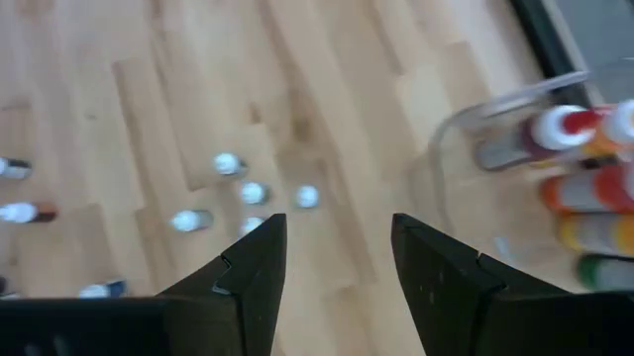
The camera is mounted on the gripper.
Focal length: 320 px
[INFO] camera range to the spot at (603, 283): 0.25 meters
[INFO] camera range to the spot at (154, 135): 0.32 meters
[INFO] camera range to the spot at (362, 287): 0.29 meters
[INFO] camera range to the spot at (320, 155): 0.31 meters
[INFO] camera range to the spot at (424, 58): 0.32 meters
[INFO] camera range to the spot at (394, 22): 0.32 meters
